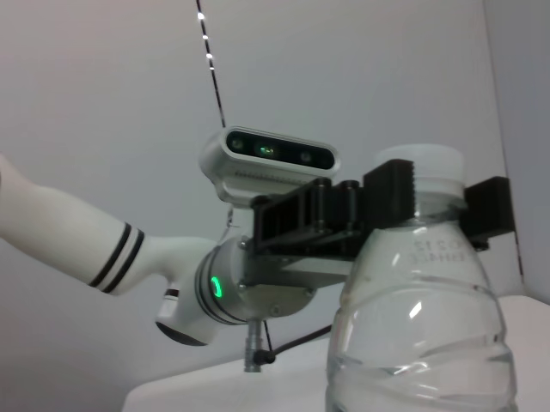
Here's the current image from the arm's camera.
[INFO] distance camera to the surface at 437,32 (centimeters): 76.1
[INFO] the surface at 470,24 distance from viewpoint (centimeters): 76.6
[INFO] the surface at 439,86 depth (centimeters): 77.1
[INFO] camera-to-surface at 212,390 distance (centimeters): 67.8
[INFO] the surface at 256,117 camera distance (centimeters): 74.3
[INFO] distance the surface at 212,390 to the surface at 256,117 (centimeters): 37.7
[INFO] depth of the surface at 47,385 (centimeters): 74.0
[INFO] the surface at 313,32 z-depth (centimeters): 73.8
